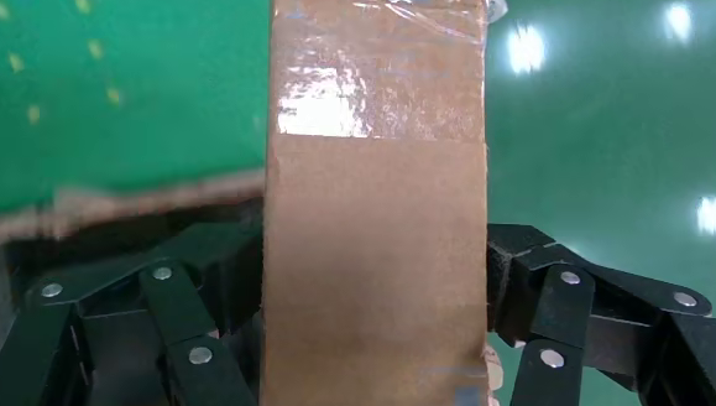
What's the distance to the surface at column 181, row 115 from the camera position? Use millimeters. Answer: Approximately 544 millimeters.
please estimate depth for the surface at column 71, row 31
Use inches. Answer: Approximately 19.8 inches.
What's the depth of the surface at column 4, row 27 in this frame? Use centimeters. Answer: Approximately 47.9 centimeters.
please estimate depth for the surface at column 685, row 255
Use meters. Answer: Approximately 0.772 meters.
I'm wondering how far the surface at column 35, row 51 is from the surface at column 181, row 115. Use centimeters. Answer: Approximately 14.6 centimeters.
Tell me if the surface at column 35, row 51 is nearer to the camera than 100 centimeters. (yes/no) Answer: Yes.
